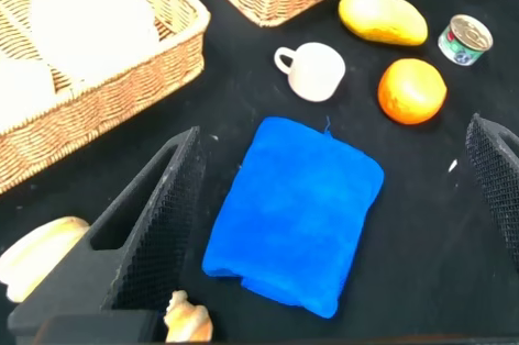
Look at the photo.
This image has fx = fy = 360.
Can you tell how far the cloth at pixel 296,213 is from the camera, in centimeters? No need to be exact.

about 29 cm

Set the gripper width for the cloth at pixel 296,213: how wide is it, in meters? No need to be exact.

about 0.11 m

